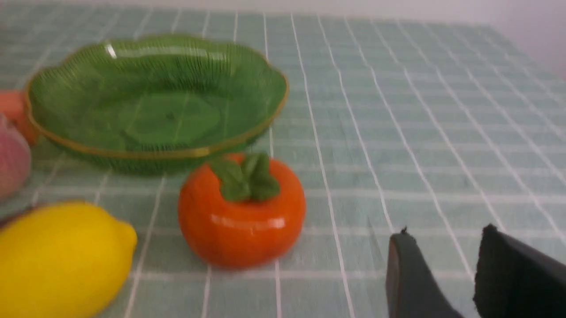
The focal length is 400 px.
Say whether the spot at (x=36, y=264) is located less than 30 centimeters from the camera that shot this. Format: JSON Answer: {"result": true}
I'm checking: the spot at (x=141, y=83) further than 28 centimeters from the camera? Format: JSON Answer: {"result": true}
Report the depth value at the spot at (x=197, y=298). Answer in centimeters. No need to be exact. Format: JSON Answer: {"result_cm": 26}
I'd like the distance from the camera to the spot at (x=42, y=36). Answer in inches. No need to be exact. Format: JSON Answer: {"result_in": 22}
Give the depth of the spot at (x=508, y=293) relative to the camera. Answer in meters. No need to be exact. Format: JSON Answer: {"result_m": 0.10}
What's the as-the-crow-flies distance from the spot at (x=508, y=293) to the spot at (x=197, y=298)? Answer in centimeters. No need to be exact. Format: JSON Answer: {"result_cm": 21}
